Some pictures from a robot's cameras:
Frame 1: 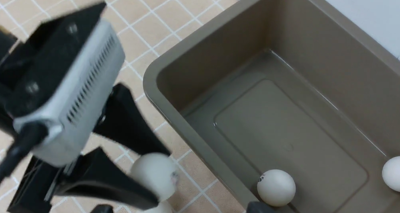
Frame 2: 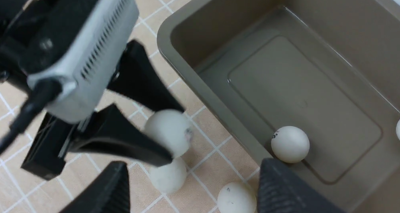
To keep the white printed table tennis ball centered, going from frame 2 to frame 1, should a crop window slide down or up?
Down.
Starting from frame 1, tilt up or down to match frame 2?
Down.
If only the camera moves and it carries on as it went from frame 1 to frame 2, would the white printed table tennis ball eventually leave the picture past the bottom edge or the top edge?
The top edge.
